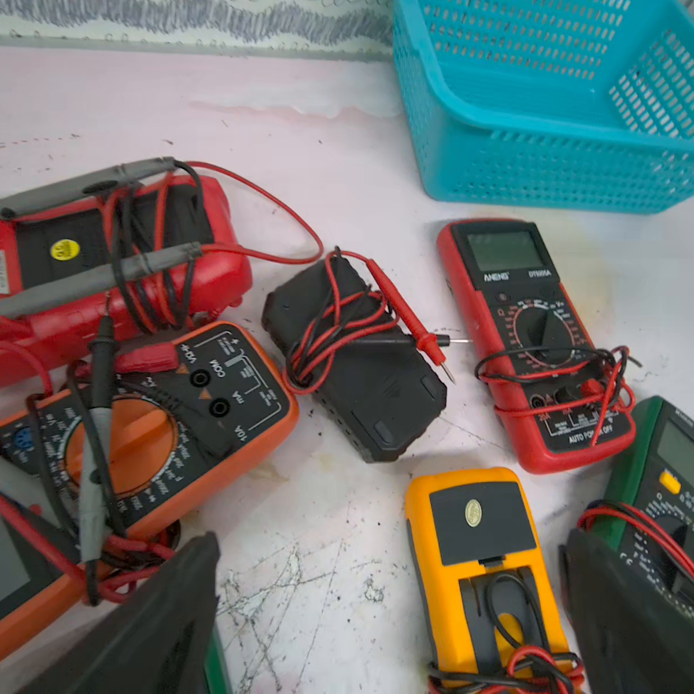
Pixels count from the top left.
Question: If the green meter were slid left in the camera's view with the gripper held still, would the two get closer?
Answer: yes

Question: A pointer held at the green meter should indicate the orange multimeter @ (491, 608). Which way in the image does it aim horizontally, left or right?
Answer: left

Question: Looking from the bottom of the picture upward, is the green meter seen earlier than the orange multimeter?
Answer: no

Question: In a selfie-style mirrored version of this photo, is the orange multimeter on the left side?
Answer: yes

